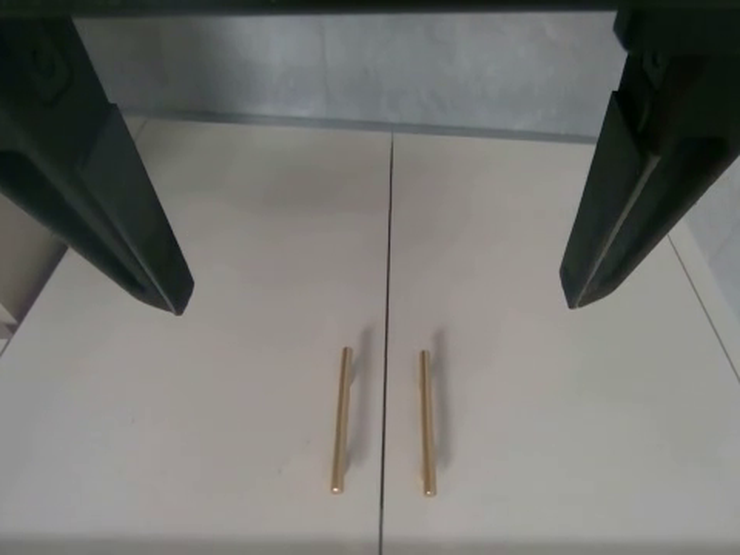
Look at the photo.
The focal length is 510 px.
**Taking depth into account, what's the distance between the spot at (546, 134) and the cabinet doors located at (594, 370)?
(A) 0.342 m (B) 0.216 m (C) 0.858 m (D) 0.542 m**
D

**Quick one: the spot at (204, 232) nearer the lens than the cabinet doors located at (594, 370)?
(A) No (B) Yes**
A

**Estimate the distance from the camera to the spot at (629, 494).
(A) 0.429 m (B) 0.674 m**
A

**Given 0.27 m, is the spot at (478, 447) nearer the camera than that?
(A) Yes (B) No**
B

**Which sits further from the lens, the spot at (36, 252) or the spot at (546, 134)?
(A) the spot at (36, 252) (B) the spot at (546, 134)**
B

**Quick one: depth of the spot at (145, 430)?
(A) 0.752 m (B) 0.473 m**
B

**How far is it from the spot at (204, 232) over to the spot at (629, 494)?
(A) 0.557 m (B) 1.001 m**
A

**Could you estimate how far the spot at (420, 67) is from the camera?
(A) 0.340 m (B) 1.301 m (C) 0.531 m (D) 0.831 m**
D

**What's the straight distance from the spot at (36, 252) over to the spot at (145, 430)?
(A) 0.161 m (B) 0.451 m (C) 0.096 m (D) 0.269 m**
D

